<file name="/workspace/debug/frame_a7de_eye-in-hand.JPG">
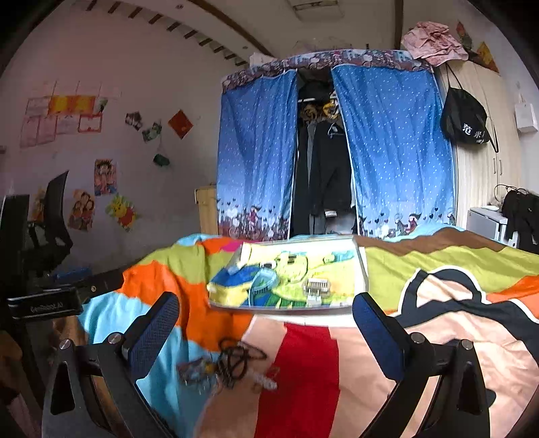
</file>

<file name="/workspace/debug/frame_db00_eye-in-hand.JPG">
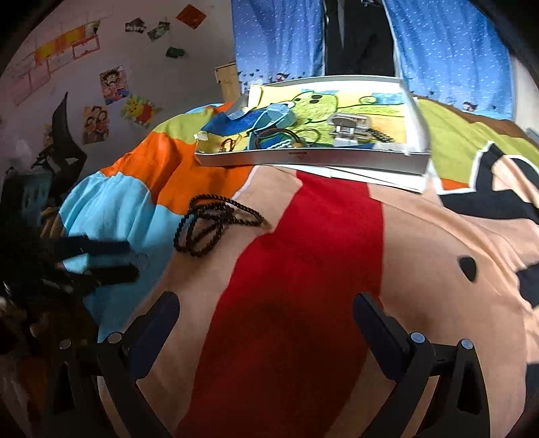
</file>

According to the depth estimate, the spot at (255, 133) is 308 mm from the camera.
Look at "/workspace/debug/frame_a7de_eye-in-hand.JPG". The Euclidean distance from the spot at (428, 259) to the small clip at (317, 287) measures 339 mm.
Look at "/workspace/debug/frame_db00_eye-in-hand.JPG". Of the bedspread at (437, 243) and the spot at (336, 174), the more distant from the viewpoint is the spot at (336, 174).
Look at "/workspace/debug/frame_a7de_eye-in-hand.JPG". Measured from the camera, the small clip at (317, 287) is 427 mm away.
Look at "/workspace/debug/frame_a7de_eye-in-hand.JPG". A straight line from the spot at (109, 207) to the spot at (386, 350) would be 2318 mm long.
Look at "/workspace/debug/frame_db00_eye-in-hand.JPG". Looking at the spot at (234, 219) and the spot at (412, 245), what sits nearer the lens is the spot at (412, 245).
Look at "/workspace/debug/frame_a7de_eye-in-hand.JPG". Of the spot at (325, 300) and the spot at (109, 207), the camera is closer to the spot at (325, 300).
